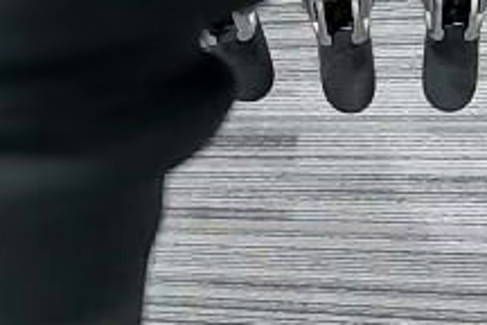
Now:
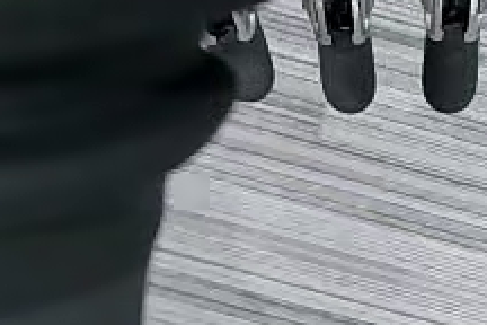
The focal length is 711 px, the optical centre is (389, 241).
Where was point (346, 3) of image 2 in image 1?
on the gripper
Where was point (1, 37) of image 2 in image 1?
on the gripper
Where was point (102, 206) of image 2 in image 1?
on the gripper
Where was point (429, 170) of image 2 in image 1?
out of view
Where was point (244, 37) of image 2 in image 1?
on the gripper
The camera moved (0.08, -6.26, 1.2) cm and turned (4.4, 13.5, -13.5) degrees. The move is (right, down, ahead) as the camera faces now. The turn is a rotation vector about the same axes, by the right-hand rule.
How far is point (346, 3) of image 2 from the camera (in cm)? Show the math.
Same point in image 1: it moves with the camera, so can't triangulate
Estimated depth ≈ 14.5 cm
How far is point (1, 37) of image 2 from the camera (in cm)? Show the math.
Same point in image 1: it moves with the camera, so can't triangulate
Estimated depth ≈ 4.2 cm
